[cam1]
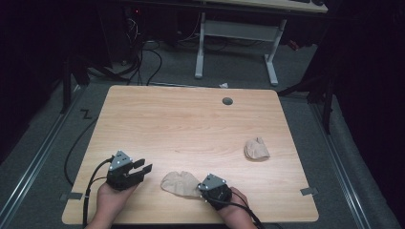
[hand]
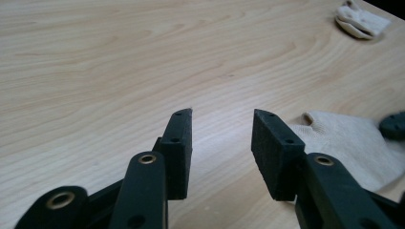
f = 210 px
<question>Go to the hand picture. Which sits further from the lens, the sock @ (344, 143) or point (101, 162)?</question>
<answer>the sock @ (344, 143)</answer>
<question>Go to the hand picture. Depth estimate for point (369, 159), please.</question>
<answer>~184 mm</answer>
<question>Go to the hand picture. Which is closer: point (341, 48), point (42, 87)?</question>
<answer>point (42, 87)</answer>
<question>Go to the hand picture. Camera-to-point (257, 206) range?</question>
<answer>~151 mm</answer>
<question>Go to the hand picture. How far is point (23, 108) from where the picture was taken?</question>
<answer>~170 mm</answer>
